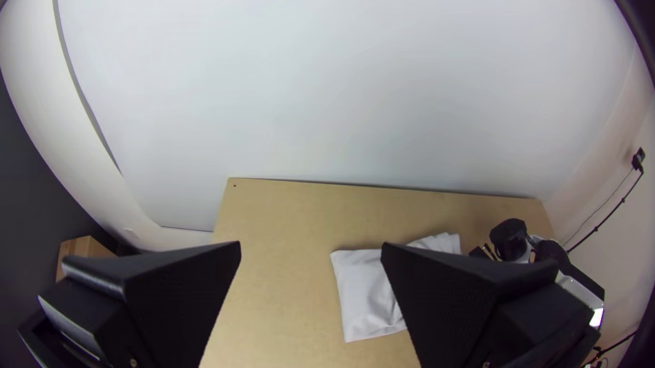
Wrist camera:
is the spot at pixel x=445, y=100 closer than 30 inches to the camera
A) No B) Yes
B) Yes
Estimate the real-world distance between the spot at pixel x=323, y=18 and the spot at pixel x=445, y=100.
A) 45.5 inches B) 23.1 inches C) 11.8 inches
C) 11.8 inches
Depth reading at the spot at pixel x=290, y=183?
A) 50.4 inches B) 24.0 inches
B) 24.0 inches
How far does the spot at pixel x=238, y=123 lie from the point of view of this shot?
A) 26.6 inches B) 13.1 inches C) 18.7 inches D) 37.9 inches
C) 18.7 inches
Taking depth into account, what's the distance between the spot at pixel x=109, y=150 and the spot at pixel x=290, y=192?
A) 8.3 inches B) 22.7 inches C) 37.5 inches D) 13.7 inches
B) 22.7 inches
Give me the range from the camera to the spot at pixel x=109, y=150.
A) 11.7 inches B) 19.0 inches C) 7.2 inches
B) 19.0 inches
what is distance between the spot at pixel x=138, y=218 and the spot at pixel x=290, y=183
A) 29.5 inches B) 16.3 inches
A) 29.5 inches
